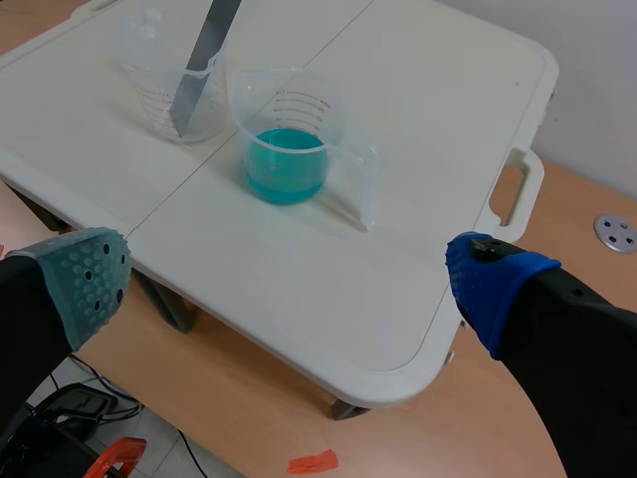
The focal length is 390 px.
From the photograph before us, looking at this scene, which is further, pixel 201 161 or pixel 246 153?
pixel 201 161

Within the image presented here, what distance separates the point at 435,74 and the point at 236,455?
20.95 inches

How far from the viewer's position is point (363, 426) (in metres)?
0.488

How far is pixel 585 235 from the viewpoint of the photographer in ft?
2.179

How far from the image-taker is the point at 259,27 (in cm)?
50.6

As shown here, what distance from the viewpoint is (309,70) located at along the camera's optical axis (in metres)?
0.474

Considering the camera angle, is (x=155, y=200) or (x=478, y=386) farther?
(x=478, y=386)

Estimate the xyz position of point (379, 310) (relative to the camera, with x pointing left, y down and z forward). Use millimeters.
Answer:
(-46, 62, 326)

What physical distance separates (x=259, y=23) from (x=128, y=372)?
48.3cm

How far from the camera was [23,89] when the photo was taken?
1.316ft

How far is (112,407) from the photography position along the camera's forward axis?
0.549m

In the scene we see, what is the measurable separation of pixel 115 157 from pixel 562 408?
0.404 meters

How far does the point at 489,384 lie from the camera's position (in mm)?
526

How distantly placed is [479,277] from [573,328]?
2.8cm

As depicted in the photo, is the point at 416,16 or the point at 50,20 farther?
the point at 50,20

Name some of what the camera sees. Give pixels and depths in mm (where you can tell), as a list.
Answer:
- metal plate (204, 60): 343 mm
- clear beaker (164, 95)

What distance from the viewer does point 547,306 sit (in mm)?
77

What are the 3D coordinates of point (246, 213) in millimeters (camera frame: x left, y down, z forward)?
(72, -21, 360)
